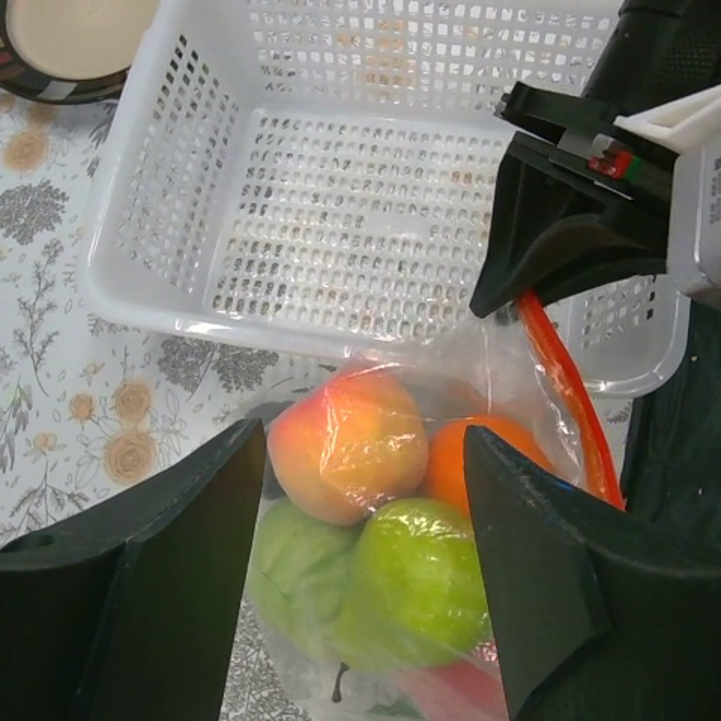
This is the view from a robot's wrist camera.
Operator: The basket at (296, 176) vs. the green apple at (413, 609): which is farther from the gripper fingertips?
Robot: the basket
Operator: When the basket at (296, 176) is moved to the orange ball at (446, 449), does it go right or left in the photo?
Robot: right
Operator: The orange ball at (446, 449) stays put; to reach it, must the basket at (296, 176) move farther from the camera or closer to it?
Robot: closer
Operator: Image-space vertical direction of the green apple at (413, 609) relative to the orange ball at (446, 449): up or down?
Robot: down
